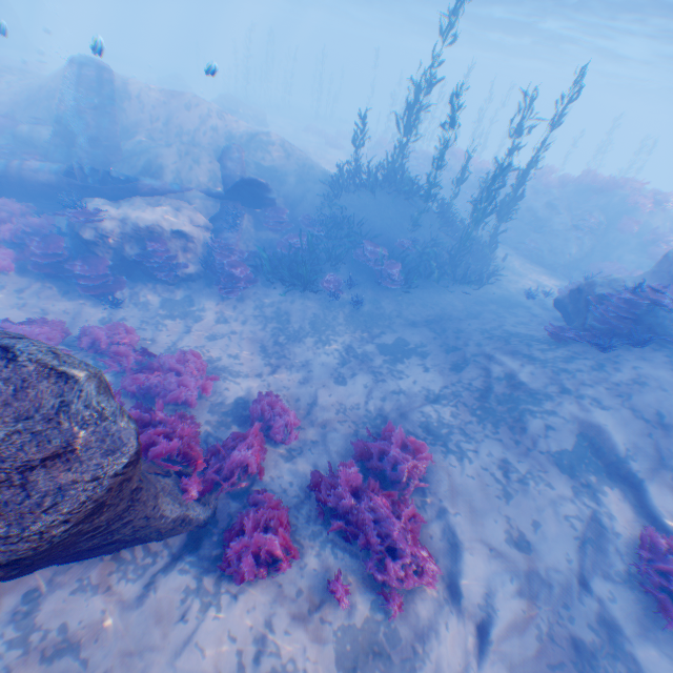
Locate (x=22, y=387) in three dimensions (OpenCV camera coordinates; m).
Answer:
(-3.26, 0.53, 3.50)

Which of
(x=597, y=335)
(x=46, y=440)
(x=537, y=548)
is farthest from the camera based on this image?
(x=597, y=335)

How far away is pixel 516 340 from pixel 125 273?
1306cm

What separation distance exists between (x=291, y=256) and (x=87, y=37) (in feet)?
331

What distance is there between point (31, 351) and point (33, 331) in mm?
6184

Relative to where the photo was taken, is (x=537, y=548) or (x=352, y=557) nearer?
(x=352, y=557)

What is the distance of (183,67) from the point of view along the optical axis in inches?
2571

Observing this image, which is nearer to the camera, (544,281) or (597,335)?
(597,335)

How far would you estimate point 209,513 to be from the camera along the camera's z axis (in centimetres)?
559

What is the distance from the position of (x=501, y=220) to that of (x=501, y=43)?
146 feet

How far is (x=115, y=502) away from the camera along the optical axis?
3.98m

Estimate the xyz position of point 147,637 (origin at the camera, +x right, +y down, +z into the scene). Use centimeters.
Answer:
(-217, 346, 387)

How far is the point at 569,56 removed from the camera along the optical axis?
38.8 meters

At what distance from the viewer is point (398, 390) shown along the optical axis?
30.5ft

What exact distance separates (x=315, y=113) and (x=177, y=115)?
1283 inches

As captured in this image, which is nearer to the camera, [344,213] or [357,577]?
[357,577]

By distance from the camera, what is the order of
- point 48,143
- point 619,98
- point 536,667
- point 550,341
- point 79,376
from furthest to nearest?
point 619,98
point 48,143
point 550,341
point 536,667
point 79,376

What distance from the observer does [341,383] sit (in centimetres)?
977

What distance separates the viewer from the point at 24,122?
16.6 metres

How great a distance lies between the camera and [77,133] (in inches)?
551

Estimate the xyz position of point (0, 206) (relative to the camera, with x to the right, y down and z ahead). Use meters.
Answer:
(-11.85, -4.58, 11.87)

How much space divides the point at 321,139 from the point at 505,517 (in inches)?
1479

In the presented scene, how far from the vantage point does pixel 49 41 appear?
51.8 metres
